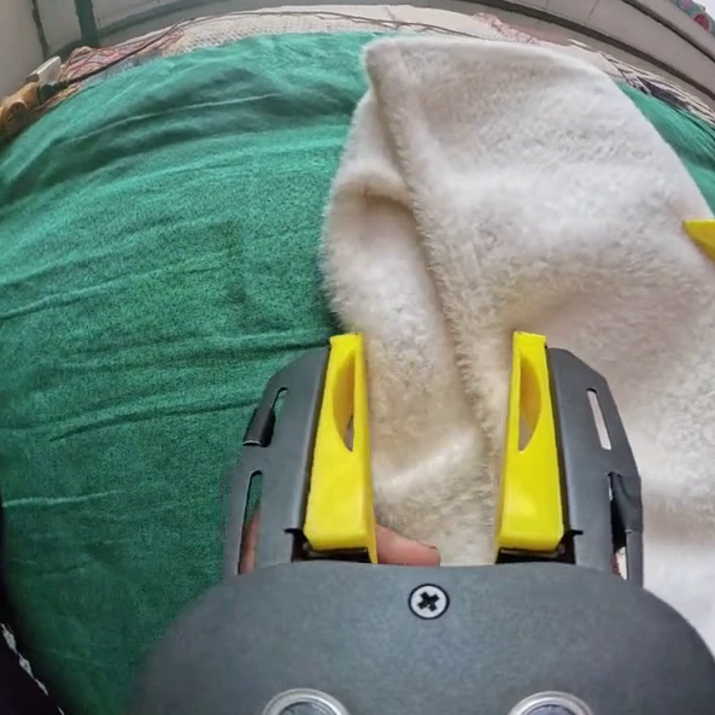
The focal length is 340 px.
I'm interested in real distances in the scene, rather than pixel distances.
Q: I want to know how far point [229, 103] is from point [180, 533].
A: 0.346 meters
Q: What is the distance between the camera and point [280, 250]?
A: 0.209 meters
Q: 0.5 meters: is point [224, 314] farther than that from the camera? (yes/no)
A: No
